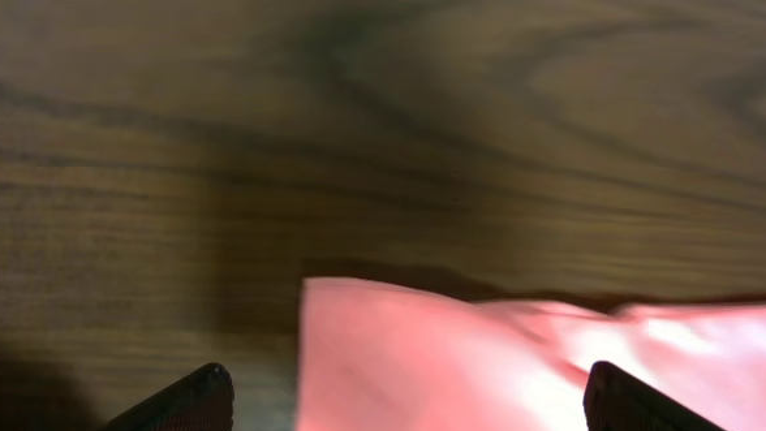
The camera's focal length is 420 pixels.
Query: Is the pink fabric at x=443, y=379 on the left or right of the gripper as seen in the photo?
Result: right
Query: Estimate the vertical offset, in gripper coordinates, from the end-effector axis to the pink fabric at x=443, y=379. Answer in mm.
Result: 52 mm down
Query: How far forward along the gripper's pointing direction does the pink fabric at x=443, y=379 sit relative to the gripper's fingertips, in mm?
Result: 54 mm
